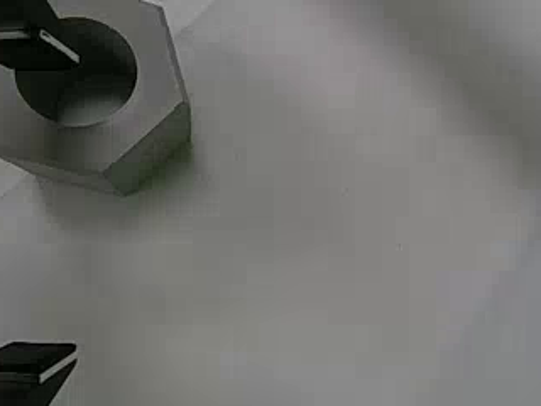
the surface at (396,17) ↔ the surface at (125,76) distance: 7.5 inches.
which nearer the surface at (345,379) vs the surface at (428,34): The surface at (345,379).
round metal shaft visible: NO.
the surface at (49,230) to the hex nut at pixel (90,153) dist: 2.8 inches.
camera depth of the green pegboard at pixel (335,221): Green pegboard not visible.
